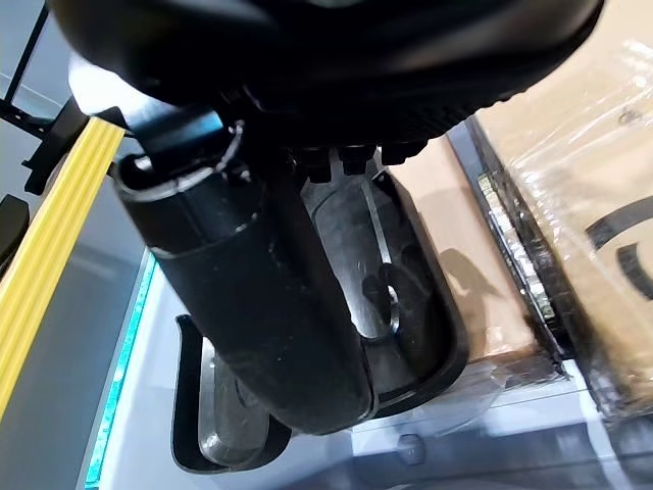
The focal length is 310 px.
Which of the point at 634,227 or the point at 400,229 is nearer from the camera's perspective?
the point at 634,227

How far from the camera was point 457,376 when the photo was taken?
0.15 metres

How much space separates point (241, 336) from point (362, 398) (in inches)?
1.54

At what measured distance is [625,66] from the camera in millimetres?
166

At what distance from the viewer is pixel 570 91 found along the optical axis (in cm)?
17.9

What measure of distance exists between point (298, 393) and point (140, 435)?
28.1cm

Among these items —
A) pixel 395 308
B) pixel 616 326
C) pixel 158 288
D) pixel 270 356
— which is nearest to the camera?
pixel 270 356

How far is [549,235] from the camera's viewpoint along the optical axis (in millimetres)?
153

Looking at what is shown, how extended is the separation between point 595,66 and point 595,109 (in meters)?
0.04

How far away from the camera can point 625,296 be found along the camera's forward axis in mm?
124

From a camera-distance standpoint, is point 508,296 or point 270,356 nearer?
point 270,356

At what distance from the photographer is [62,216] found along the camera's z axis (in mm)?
440

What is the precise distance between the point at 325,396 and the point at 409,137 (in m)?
0.06

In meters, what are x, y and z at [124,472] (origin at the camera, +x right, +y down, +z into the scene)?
(-0.165, 0.180, 0.250)

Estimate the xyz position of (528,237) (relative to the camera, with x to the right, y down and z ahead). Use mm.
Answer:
(112, -8, 171)

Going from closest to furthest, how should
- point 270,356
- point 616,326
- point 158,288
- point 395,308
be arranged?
point 270,356
point 616,326
point 395,308
point 158,288

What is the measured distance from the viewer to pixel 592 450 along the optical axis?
14.7 centimetres

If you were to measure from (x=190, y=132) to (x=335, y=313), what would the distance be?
4.4 centimetres

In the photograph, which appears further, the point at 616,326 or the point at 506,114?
the point at 506,114

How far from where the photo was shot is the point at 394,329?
0.591ft

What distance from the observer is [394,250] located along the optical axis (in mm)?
205

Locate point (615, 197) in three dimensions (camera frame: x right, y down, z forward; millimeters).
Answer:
(130, -25, 138)

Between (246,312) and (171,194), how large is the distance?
0.03m
